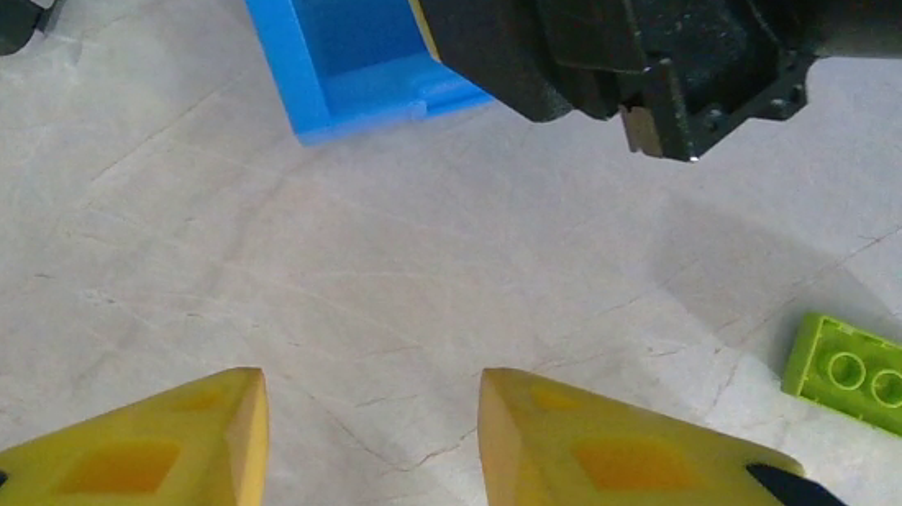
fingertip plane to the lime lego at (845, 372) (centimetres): 10.5
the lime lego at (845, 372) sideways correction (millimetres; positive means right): +172
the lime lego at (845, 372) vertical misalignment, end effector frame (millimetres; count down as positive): +98
